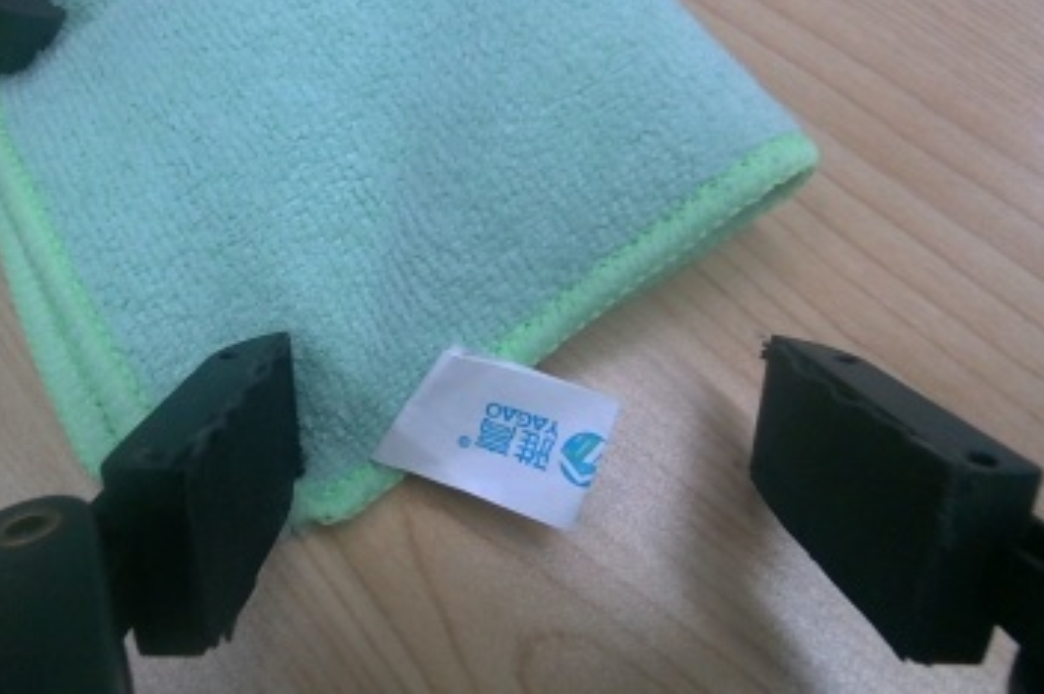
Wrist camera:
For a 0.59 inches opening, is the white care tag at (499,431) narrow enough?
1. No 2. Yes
1. No
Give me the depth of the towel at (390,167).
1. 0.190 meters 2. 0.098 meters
2. 0.098 meters
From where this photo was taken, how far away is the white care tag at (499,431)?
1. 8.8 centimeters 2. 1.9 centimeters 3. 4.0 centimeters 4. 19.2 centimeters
1. 8.8 centimeters
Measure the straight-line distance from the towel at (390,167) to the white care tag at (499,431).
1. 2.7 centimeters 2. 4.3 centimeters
2. 4.3 centimeters
